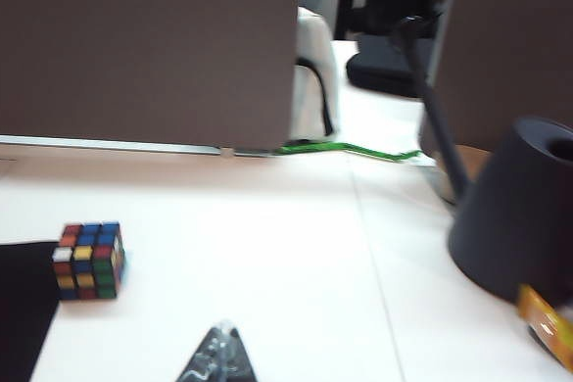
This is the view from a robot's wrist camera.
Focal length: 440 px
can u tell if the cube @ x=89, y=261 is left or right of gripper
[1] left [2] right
[1]
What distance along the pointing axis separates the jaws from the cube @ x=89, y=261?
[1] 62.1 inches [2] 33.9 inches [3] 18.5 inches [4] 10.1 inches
[4]
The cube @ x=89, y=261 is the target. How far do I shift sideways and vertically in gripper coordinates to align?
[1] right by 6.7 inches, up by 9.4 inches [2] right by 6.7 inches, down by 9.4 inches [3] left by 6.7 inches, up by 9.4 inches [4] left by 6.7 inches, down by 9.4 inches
[4]
